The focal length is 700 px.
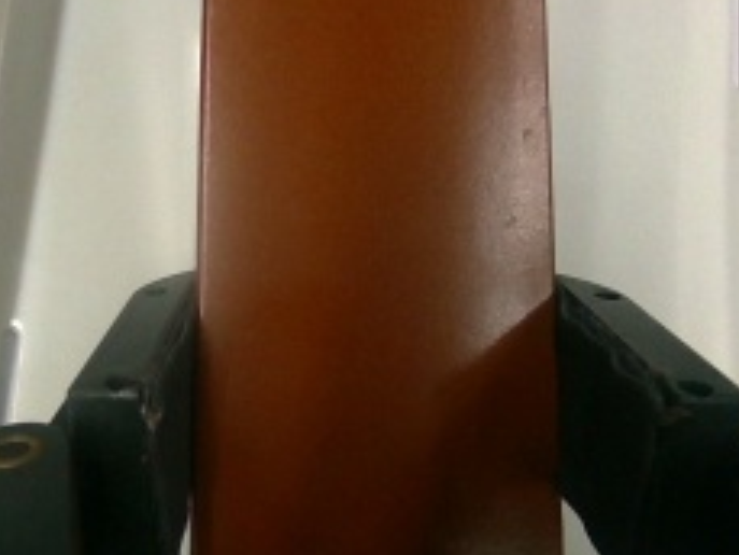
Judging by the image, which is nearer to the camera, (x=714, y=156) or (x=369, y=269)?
(x=369, y=269)

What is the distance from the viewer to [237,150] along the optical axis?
81mm

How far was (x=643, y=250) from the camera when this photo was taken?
18.2cm

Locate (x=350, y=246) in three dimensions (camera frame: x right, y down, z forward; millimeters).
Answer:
(-2, -3, 81)

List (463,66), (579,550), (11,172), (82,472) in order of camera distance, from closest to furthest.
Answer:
1. (82,472)
2. (463,66)
3. (11,172)
4. (579,550)

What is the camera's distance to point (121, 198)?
0.149m

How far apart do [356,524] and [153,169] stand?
101 millimetres

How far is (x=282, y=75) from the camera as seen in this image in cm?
8.2

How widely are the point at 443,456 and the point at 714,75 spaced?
0.158 meters

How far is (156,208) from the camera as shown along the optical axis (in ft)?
0.494

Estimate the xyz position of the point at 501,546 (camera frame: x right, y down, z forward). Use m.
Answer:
(0.015, 0.031, 0.080)

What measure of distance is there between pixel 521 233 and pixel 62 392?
103mm

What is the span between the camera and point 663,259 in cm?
18.4

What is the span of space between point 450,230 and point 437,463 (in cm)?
2.7

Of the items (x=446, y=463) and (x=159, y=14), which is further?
(x=159, y=14)

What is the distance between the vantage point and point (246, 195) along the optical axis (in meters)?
0.080

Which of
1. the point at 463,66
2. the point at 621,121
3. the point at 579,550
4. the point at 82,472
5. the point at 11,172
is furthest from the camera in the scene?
the point at 621,121

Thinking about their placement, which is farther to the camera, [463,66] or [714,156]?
[714,156]

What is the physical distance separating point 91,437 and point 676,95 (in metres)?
0.177

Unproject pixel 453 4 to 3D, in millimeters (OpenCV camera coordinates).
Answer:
(10, -33, 87)

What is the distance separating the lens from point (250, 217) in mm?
80

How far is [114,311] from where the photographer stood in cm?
14.6

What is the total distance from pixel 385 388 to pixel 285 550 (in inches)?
0.83
